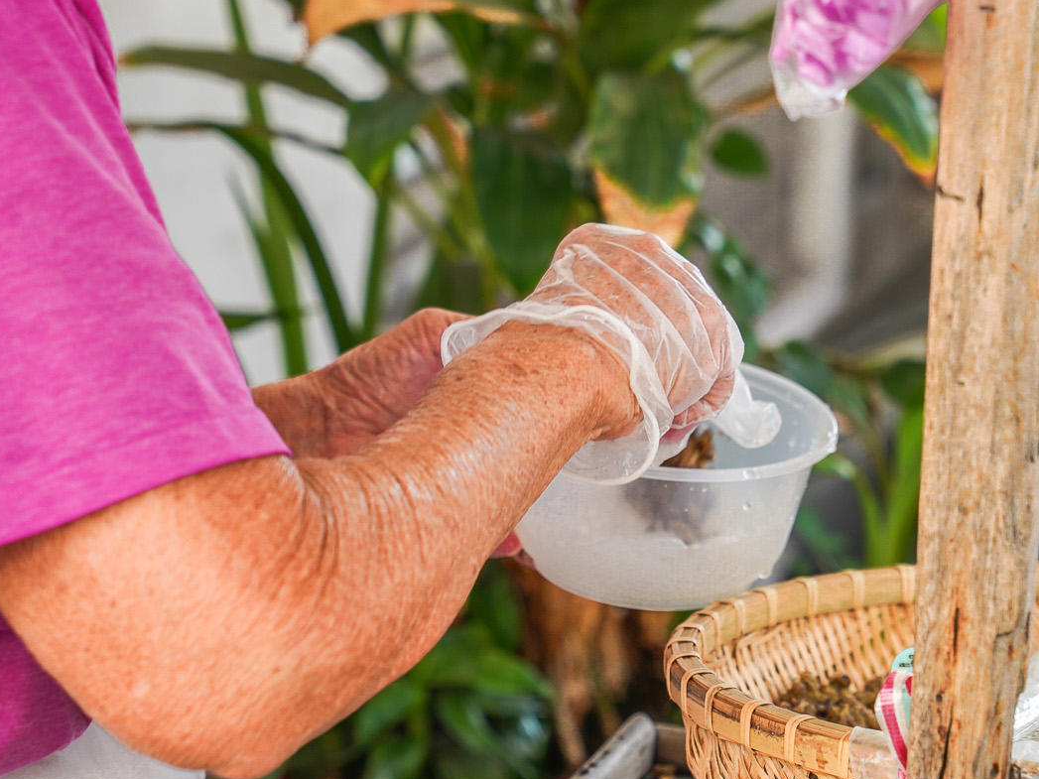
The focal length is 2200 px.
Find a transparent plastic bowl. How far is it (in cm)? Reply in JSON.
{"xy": [686, 515], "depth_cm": 110.1}
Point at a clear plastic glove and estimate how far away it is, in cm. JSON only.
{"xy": [645, 342], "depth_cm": 101.1}
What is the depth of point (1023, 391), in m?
0.84
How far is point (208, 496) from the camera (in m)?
0.81
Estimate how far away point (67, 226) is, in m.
0.80
